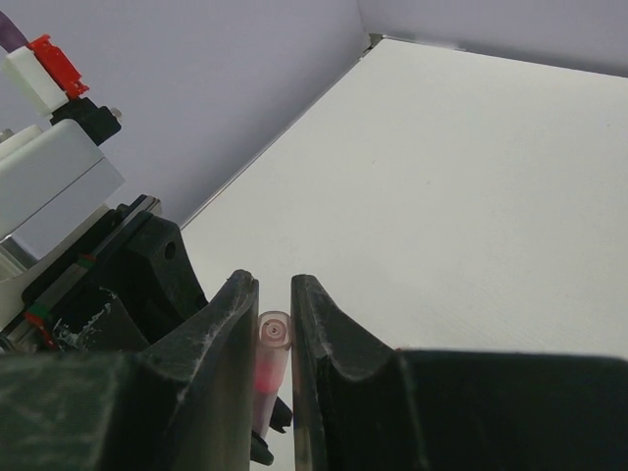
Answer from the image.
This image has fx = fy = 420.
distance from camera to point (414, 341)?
Approximately 0.434 m.
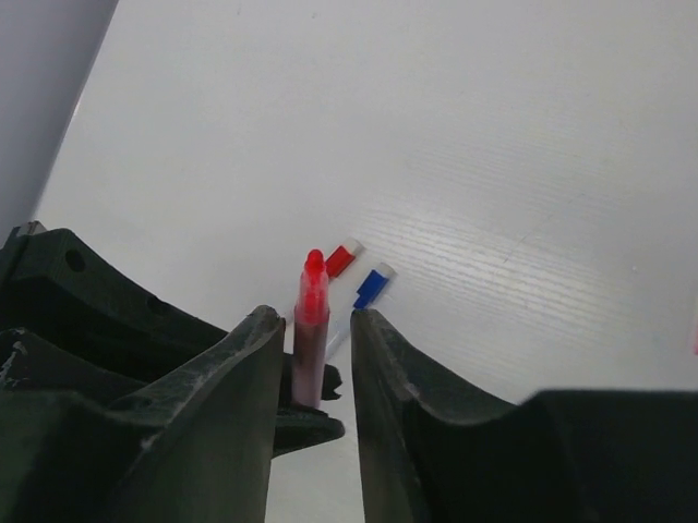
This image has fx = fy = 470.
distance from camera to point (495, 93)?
Approximately 0.354 m.
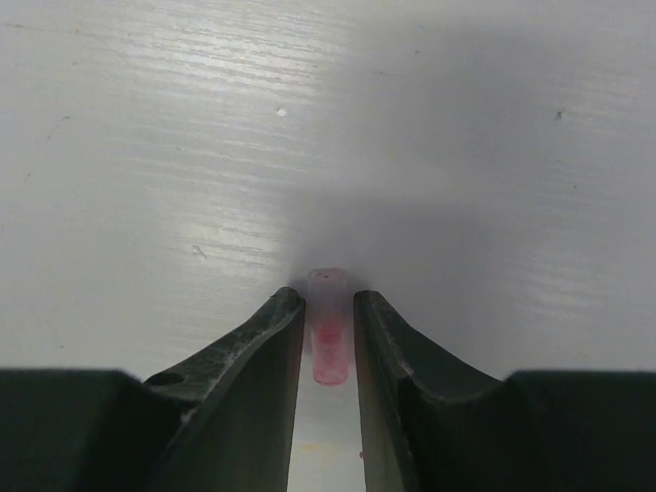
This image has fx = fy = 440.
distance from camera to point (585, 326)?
Approximately 0.147 m.
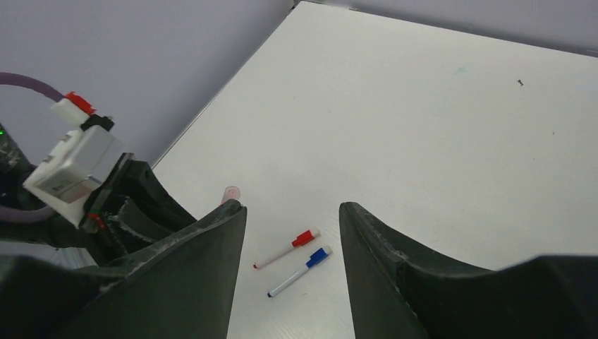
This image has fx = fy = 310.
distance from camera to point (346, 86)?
Approximately 0.566 m.
